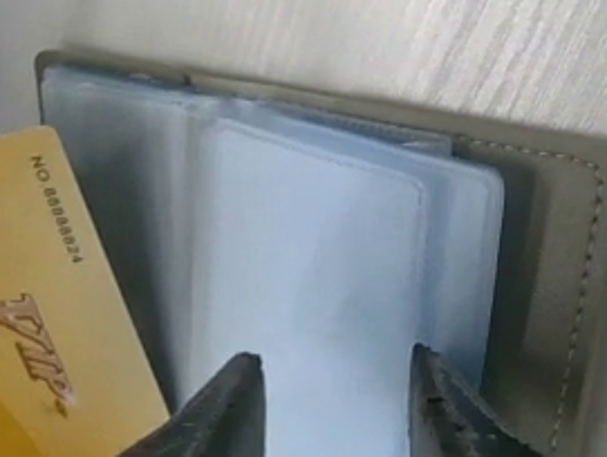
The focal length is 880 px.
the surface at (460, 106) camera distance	5.9 inches
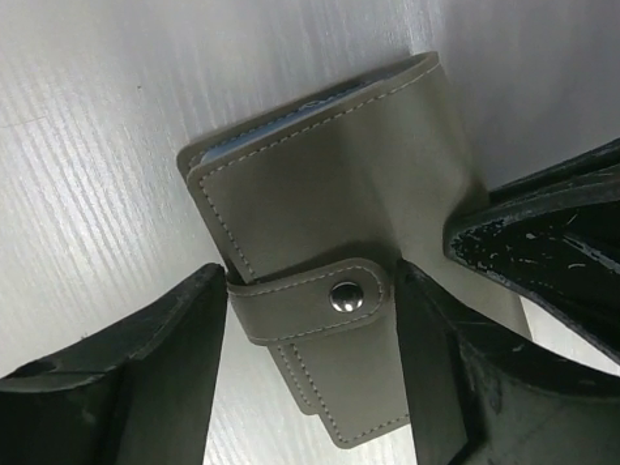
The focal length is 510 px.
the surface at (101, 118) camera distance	5.8 inches
